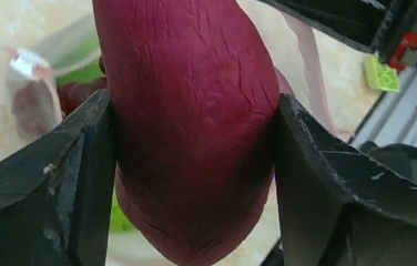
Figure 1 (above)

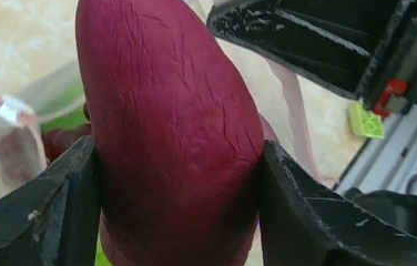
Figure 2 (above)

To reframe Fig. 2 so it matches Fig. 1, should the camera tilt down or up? Down.
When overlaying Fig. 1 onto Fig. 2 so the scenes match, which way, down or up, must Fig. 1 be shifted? Down.
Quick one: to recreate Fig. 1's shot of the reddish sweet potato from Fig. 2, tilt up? No.
